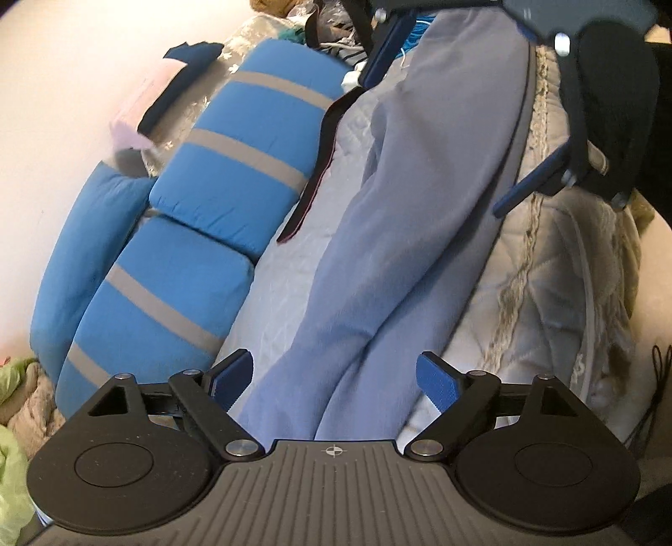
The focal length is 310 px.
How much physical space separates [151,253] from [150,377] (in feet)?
0.890

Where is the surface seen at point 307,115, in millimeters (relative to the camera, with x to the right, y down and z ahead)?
(-63, -404, 673)

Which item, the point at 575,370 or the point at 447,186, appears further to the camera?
the point at 447,186

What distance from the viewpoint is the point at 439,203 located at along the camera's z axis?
231mm

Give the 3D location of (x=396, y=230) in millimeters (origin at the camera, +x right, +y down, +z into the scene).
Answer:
(51, -44, 251)

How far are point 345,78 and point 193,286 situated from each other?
0.602 metres

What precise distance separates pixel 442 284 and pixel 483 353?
53 mm

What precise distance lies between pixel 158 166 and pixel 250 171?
0.984ft

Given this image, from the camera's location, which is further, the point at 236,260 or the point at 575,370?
the point at 236,260

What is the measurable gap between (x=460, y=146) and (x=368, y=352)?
19.8cm

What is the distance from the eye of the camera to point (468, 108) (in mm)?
267

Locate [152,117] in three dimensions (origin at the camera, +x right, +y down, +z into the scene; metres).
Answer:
(-0.481, -0.442, 0.640)

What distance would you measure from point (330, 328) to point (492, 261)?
13.5 centimetres

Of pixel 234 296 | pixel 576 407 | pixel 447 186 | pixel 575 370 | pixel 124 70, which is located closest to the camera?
pixel 576 407

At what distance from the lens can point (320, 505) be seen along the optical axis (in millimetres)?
42

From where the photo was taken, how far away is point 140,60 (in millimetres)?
729

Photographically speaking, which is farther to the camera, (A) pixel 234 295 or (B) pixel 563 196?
(A) pixel 234 295

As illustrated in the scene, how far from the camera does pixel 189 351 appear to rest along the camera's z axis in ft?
1.923

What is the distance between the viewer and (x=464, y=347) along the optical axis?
178mm

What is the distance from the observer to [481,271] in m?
0.191

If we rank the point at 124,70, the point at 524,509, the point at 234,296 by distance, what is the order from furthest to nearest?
the point at 124,70
the point at 234,296
the point at 524,509

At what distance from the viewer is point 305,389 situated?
241mm

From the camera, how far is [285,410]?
248mm
